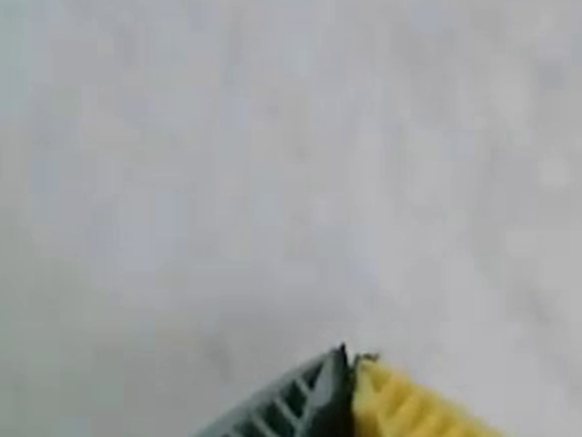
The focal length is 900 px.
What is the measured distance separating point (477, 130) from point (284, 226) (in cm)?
3.4

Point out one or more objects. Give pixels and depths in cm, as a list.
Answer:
- tabletop (571, 46): 14.0 cm

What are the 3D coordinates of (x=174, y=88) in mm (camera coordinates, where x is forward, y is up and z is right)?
(148, 21, -18)

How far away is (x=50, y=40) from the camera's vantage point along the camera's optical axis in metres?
0.15

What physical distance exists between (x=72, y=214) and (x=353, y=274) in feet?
0.15

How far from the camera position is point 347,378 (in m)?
0.12

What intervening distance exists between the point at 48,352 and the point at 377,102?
6.4 cm

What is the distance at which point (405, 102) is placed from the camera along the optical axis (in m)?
0.14

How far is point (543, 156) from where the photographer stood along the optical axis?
0.453 feet

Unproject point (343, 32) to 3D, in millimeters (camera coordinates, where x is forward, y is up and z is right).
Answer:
(146, 30, 9)

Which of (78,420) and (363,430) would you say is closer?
(363,430)

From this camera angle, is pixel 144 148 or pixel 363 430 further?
pixel 144 148

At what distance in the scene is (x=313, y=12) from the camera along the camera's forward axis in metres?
0.15

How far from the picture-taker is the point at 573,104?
13.9 centimetres

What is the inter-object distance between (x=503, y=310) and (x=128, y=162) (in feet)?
0.21

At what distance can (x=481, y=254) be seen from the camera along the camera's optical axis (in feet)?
0.45

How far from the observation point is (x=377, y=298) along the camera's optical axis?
0.453 ft
